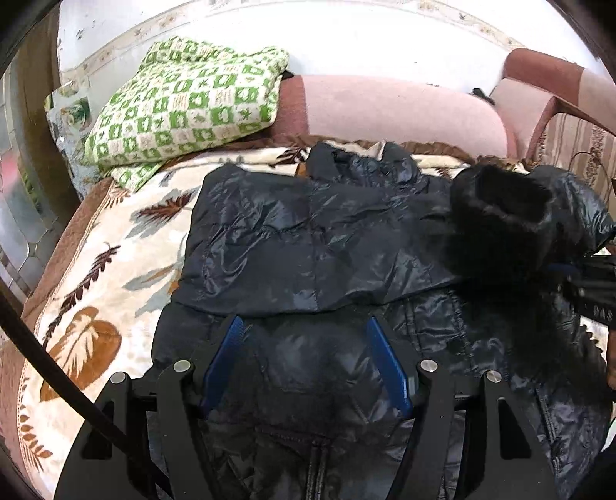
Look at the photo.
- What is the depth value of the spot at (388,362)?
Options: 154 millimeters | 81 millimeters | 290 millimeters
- 81 millimeters
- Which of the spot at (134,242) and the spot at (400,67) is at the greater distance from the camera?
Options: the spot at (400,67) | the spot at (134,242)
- the spot at (400,67)
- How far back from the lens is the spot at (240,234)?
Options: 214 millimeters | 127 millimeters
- 214 millimeters
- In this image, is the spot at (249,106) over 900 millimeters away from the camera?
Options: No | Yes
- No
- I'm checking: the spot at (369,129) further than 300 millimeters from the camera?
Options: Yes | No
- Yes
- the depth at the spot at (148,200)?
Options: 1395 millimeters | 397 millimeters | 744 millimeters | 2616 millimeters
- 397 millimeters
